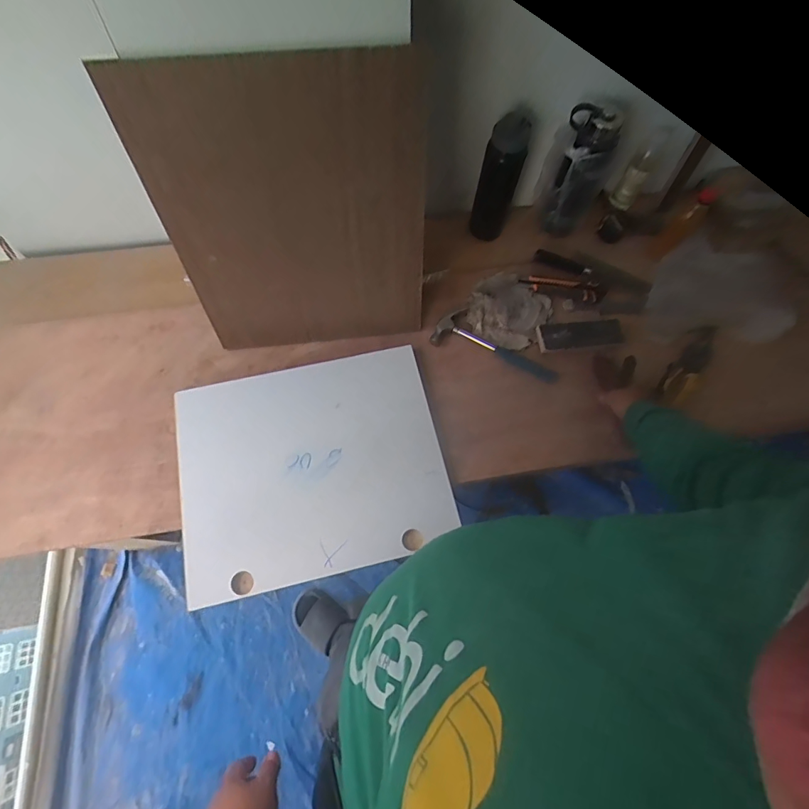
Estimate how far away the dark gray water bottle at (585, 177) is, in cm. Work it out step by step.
Edges: (599, 105), (550, 235)
Physical size ≈ 27.0 cm
Size in pixels = √((599 − 550)² + (235 − 105)²) = 139 px
Focal length ≈ 430 px
Depth = focal length × physical size / size in pixels = 430 × 27.0 / 139 = 83.5 cm
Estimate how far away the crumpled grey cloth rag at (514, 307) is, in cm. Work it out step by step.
Edges: (471, 294), (536, 338)
Physical size ≈ 16.1 cm
Size in pixels = √((536 − 471)² + (338 − 294)²) = 78 px
Depth = focal length × physical size / size in pixels = 430 × 16.1 / 78 = 88.8 cm
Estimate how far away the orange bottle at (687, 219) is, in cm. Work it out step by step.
Edges: (650, 257), (717, 191)
Physical size ≈ 18.3 cm
Size in pixels = √((717 − 650)² + (257 − 191)²) = 94 px
Depth = focal length × physical size / size in pixels = 430 × 18.3 / 94 = 83.7 cm
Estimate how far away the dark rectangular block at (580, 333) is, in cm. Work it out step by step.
Edges: (536, 339), (623, 332)
Physical size ≈ 17.2 cm
Size in pixels = √((623 − 536)² + (339 − 332)²) = 87 px
Depth = focal length × physical size / size in pixels = 430 × 17.2 / 87 = 85.0 cm
